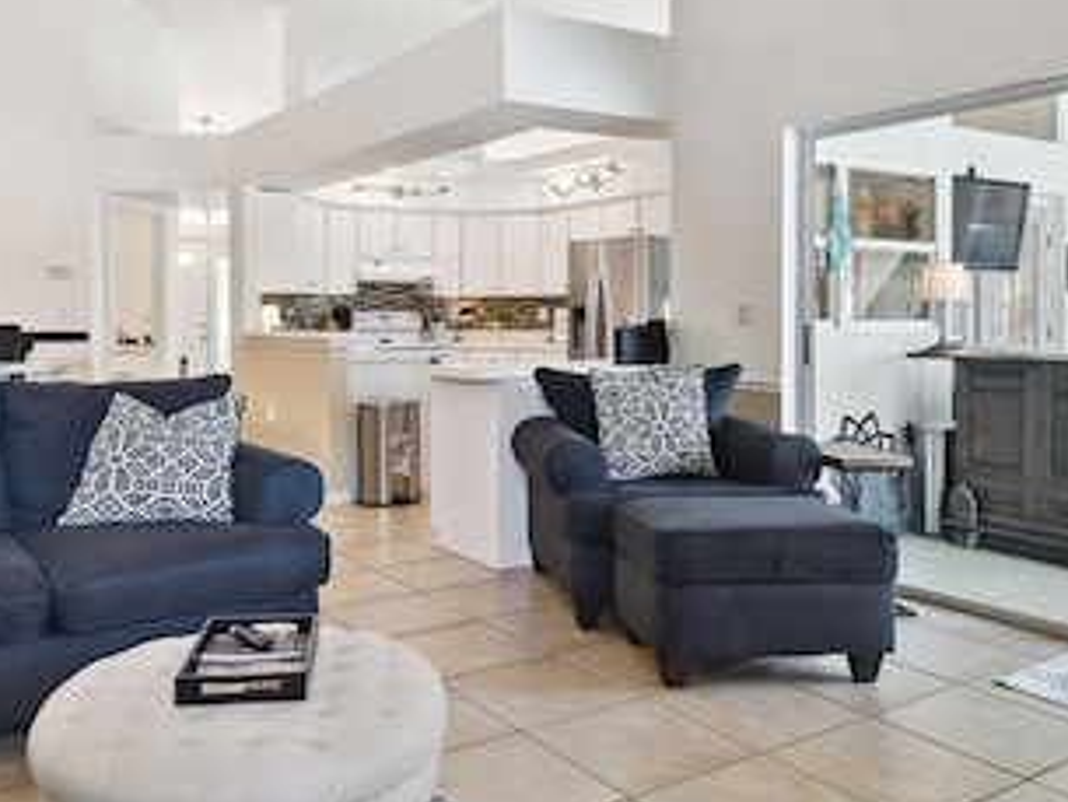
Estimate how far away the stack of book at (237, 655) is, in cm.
196.1
